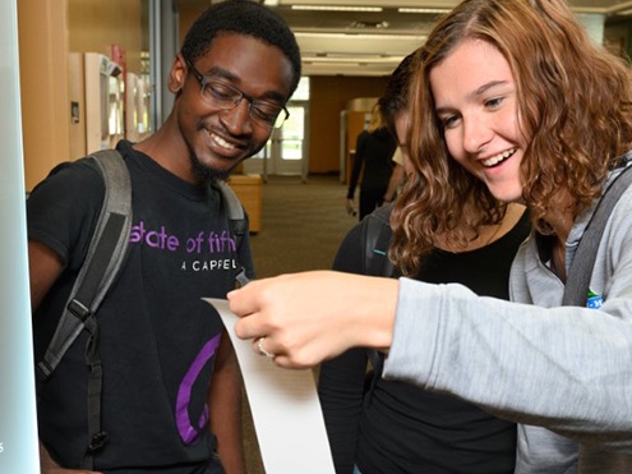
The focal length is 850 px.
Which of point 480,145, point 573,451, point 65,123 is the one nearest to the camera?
point 480,145

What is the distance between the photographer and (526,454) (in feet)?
4.34

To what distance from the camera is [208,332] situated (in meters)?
1.42

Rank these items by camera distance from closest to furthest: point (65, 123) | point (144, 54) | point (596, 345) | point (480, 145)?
point (596, 345) → point (480, 145) → point (65, 123) → point (144, 54)

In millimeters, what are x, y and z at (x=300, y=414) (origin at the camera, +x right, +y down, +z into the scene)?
(-14, 160, 760)

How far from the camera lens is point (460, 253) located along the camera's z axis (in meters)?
1.61

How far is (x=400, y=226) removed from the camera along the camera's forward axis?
1.43 m

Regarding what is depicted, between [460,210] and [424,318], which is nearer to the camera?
[424,318]

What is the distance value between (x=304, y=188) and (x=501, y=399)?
21.2 metres

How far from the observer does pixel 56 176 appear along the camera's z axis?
1.30m

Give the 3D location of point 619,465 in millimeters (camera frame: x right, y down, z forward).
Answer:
(353, 267, 990)

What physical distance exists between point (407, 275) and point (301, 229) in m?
10.6

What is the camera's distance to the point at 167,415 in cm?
133

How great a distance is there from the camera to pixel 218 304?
2.29ft

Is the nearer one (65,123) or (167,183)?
(167,183)

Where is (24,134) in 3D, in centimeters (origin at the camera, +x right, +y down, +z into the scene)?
(-113, -40, 328)

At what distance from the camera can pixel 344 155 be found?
24.1m

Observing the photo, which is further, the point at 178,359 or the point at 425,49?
the point at 178,359

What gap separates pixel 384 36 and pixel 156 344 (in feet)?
54.8

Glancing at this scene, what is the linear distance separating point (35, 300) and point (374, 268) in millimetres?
680

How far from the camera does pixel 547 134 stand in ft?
3.31

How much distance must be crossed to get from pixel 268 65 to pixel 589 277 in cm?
73

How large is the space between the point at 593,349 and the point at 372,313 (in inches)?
6.3
